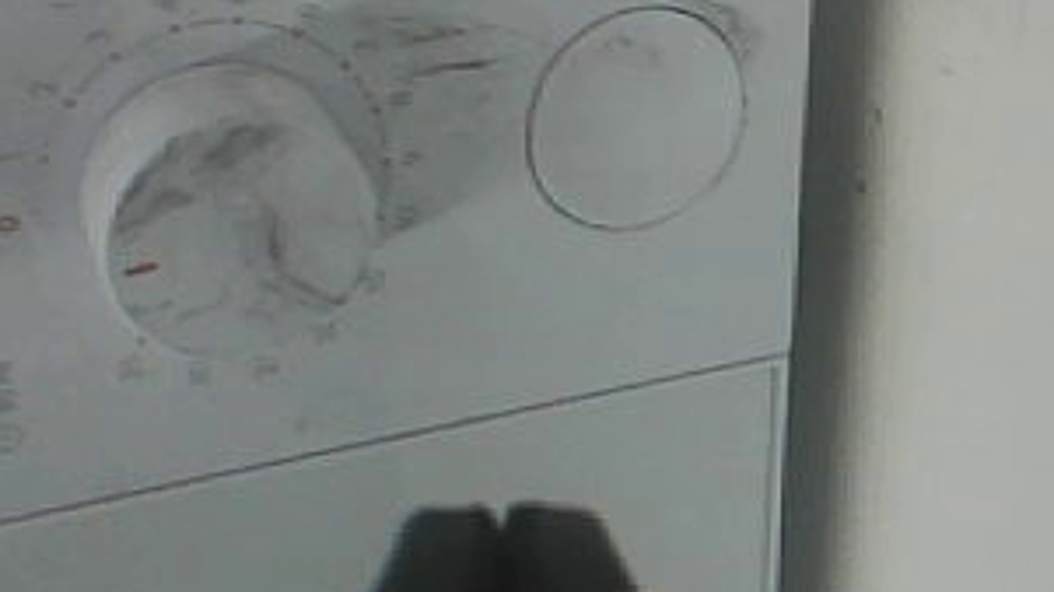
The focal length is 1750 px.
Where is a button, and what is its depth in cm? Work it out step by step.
Pixel: (639, 117)
Endpoints: (635, 8), (635, 229)
Span in pixels = 229 − 8 = 221 px
Real span ≈ 3.5 cm
Distance from the camera = focal length × real span / span in pixels = 1750 × 3.5 / 221 = 27.7 cm
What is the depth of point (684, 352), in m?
0.280
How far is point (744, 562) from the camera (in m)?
0.303
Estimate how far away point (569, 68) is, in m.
0.253
